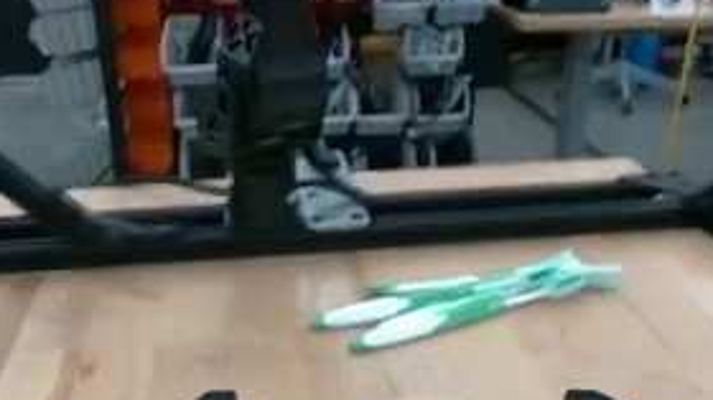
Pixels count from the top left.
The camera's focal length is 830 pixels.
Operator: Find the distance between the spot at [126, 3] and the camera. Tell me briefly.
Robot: Depth: 2.49m.
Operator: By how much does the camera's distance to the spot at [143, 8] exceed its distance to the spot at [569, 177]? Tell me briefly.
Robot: Looks like 1.69m.
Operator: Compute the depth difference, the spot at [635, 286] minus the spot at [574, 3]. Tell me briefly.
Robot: My estimate is -1.69m.
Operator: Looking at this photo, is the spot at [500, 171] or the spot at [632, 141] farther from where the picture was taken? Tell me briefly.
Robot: the spot at [632, 141]
